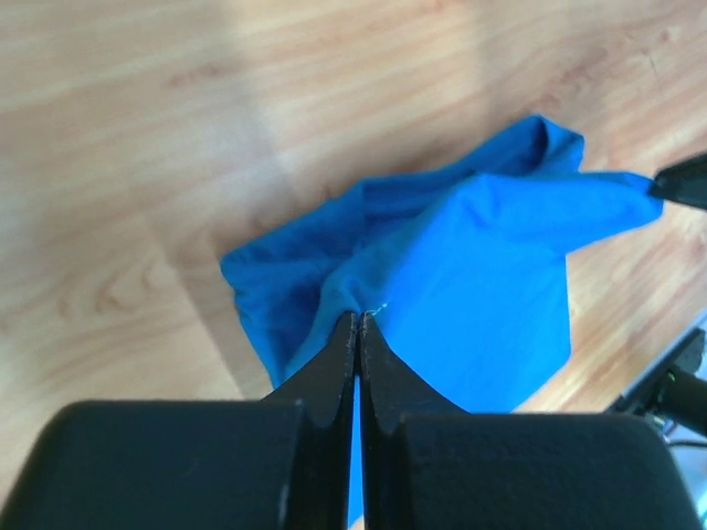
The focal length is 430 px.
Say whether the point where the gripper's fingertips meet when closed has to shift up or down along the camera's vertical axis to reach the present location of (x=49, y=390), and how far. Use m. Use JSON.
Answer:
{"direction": "down", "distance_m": 0.031}

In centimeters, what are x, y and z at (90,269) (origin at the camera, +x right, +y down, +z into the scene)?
(-11.1, 0.1, 17.4)

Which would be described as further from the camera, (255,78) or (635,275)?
(635,275)

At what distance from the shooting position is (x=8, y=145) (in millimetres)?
150

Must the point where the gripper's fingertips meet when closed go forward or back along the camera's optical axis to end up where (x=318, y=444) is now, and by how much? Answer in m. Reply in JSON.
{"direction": "back", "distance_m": 0.105}

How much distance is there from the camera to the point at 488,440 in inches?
1.25

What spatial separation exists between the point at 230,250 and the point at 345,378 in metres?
0.130

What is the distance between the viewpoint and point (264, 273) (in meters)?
0.206

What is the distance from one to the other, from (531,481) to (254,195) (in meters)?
0.190

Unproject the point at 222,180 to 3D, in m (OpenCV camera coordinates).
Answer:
(-0.062, -0.039, 0.193)

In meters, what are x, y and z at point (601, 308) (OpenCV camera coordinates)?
(0.234, 0.039, 0.415)

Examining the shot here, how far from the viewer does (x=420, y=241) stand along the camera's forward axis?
0.181 metres

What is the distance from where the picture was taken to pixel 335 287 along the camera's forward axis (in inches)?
6.49

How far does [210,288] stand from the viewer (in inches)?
8.01

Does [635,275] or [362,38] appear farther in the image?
[635,275]

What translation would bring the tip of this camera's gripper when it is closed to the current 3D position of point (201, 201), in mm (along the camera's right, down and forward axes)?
(-69, -50, 41)

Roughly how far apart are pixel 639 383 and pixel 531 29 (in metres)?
0.446

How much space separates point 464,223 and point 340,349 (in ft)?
0.398

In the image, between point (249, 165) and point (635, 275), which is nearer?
point (249, 165)

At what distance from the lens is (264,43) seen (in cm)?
18.6

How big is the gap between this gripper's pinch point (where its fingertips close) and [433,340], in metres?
0.152

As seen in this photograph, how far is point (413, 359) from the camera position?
0.284 m

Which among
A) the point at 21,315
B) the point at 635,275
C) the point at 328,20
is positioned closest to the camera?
the point at 21,315

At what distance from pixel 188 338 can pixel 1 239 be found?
0.269ft

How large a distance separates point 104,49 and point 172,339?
122 mm

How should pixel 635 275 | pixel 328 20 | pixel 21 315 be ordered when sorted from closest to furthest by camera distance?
1. pixel 21 315
2. pixel 328 20
3. pixel 635 275

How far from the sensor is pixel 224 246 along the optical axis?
20.2cm
